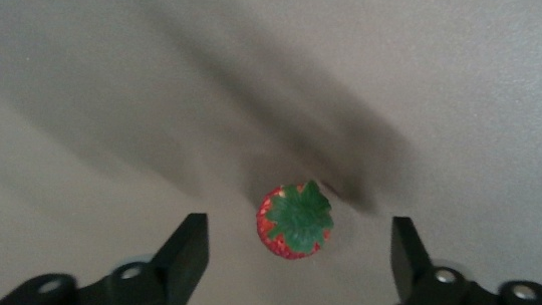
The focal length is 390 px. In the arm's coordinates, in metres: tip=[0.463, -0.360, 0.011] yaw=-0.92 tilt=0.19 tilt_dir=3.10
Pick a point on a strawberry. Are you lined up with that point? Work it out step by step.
Strawberry: at (295, 224)
Spot straight below the gripper: (299, 244)
Gap right in the picture ~ -0.001 m
Gap up in the picture ~ 0.011 m
Picture right, in the arm's axes = (cos(yaw), sin(yaw)) = (cos(-0.92), sin(-0.92)) = (0.606, -0.796)
Picture up, in the arm's axes = (-sin(yaw), cos(yaw)) = (0.796, 0.606)
Move = gap right * picture right + gap up * picture up = -0.001 * (0.606, -0.796) + 0.011 * (0.796, 0.606) = (0.008, 0.007) m
Goal = tip + move = (0.463, -0.360) + (0.008, 0.007) = (0.471, -0.353) m
Distance to move = sqrt(0.008**2 + 0.007**2) = 0.011 m
Lined up (within 0.02 m)? 0.011 < 0.02, so yes
